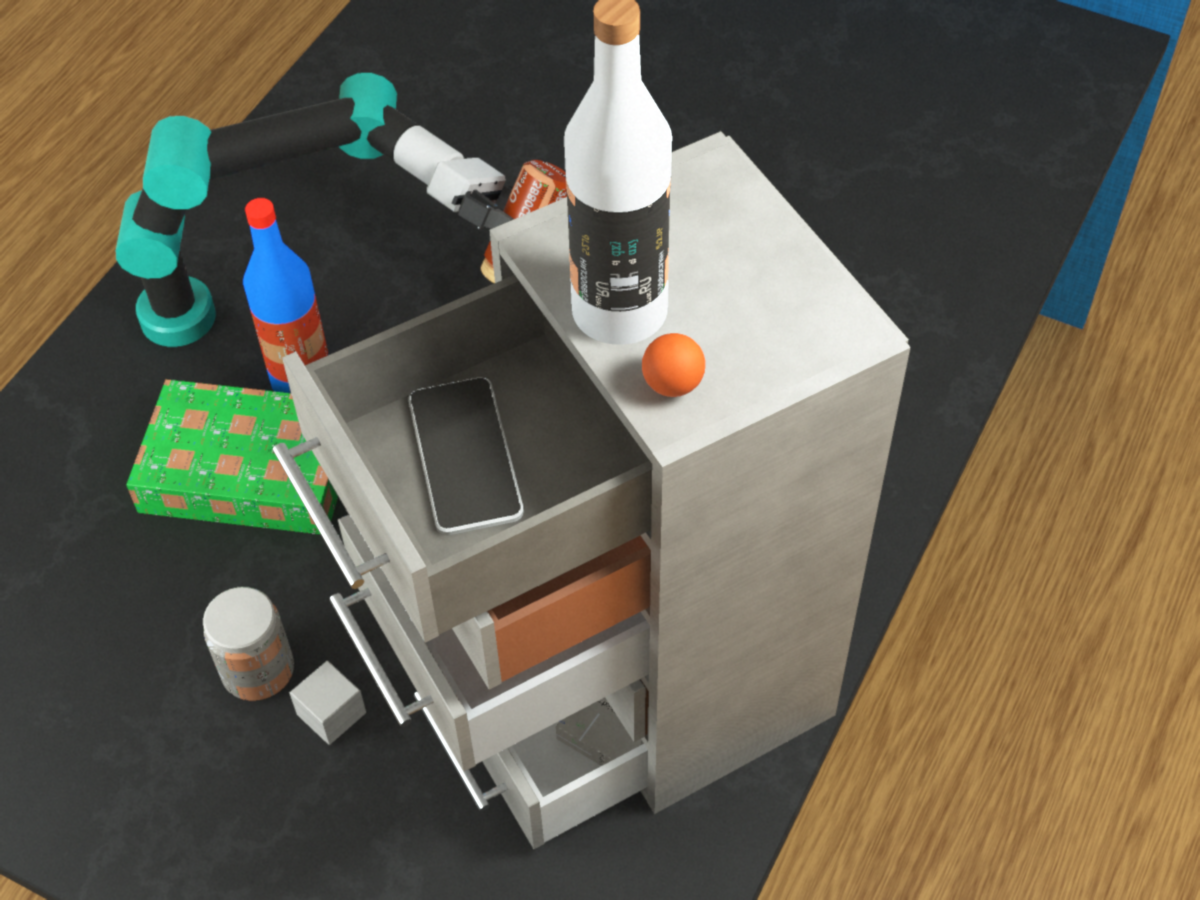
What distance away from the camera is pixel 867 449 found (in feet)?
4.763

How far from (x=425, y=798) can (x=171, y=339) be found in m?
0.701

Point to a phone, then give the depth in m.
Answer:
[465, 456], 1.444 m

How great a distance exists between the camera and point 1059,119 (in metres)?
2.391

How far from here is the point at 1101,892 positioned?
2.424m

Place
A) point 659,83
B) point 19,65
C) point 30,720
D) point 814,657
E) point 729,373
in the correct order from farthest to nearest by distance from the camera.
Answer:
point 19,65
point 659,83
point 30,720
point 814,657
point 729,373

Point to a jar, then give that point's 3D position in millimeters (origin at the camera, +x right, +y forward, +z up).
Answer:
(248,643), at (-362, 1799, -199)

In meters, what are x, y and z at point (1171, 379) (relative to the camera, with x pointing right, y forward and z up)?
(0.965, 2.946, 0.119)

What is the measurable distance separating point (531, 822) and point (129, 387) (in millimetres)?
801

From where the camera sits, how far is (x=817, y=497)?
146.9 cm

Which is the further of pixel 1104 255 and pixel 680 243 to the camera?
pixel 1104 255

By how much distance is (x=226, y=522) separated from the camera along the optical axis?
2.023 metres

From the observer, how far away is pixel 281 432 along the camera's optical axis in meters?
2.028

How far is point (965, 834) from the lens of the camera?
2.477 meters

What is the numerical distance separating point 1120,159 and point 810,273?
1.468m

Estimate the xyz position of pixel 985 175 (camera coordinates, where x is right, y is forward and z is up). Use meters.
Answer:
(0.515, 2.331, 0.367)

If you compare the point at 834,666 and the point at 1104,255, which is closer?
the point at 834,666

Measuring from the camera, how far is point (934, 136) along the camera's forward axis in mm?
2375

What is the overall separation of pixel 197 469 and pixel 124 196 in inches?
54.88
